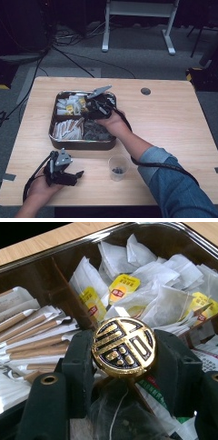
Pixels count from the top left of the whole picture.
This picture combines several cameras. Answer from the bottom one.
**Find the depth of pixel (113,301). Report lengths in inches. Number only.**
6.6

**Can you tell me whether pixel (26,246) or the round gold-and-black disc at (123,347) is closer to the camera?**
round gold-and-black disc at (123,347)

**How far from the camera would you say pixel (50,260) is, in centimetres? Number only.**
18.3

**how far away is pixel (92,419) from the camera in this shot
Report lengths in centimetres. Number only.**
11.1

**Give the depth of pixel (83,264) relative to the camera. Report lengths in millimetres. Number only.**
187

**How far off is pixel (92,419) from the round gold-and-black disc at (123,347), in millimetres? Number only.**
50

